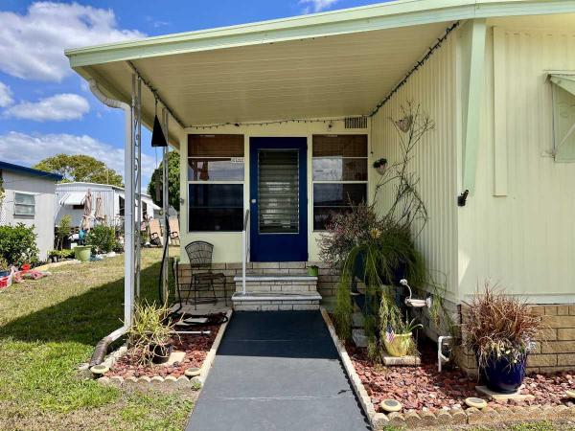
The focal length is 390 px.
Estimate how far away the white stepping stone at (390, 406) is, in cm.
250.8
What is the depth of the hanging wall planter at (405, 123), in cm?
444.9
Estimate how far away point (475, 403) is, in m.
2.551
